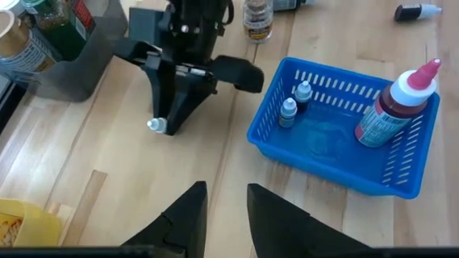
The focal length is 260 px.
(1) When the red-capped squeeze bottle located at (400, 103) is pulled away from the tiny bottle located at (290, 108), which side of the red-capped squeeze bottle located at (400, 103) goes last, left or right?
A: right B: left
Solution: B
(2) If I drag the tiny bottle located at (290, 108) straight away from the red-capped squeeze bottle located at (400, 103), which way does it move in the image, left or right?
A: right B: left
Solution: B
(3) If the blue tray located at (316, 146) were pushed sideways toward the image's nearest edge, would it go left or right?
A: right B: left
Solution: A
